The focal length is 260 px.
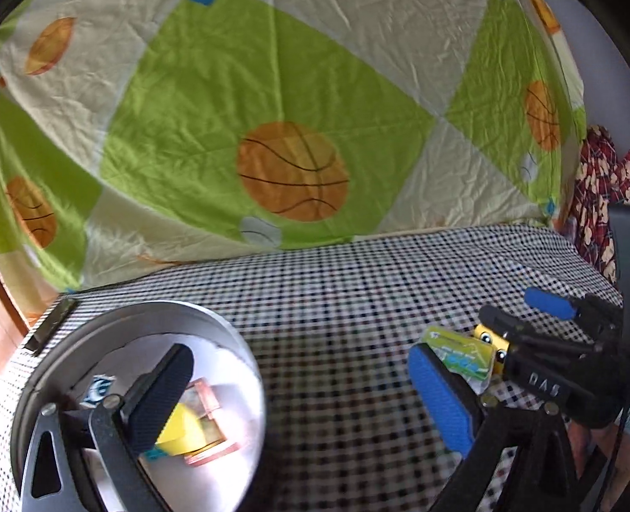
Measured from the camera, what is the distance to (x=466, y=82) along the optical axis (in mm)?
305

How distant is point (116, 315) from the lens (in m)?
0.218

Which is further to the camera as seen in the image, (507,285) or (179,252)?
(179,252)

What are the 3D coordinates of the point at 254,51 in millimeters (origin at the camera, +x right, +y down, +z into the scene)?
(-73, -270, 255)

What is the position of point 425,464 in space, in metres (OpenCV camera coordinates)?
(0.085, 0.149, 0.131)

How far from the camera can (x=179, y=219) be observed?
1.211 feet

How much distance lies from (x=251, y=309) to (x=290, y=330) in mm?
67

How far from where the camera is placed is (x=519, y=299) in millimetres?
269

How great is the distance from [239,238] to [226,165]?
0.416 ft

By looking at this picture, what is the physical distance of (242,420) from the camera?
171mm

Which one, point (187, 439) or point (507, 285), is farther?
point (507, 285)

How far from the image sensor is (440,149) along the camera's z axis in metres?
0.364

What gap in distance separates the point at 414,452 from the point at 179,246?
1.417ft

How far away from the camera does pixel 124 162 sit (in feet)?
0.956

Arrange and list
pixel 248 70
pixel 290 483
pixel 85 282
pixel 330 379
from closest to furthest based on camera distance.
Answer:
pixel 290 483, pixel 330 379, pixel 248 70, pixel 85 282

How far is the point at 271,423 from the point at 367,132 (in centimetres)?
37.0

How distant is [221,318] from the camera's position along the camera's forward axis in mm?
197

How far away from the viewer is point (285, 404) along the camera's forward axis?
0.630 feet

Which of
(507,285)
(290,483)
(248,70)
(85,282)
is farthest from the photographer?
(85,282)

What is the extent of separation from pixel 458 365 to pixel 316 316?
16.5 centimetres

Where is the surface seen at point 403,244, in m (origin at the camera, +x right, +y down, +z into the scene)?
(0.150, -0.020, 0.421)

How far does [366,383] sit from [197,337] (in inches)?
6.87

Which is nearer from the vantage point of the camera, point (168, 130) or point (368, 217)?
point (168, 130)
